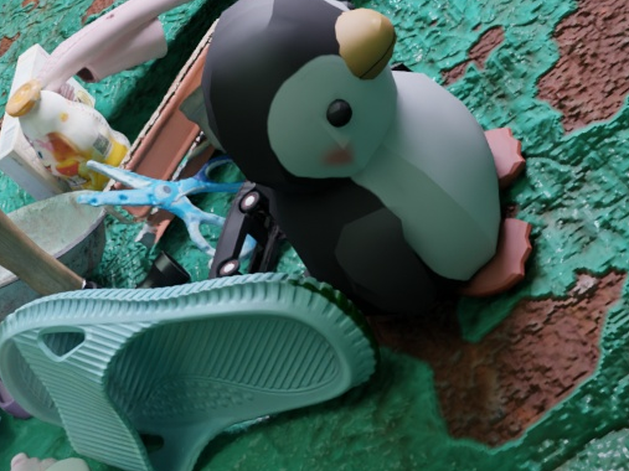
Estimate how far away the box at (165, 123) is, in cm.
84.1
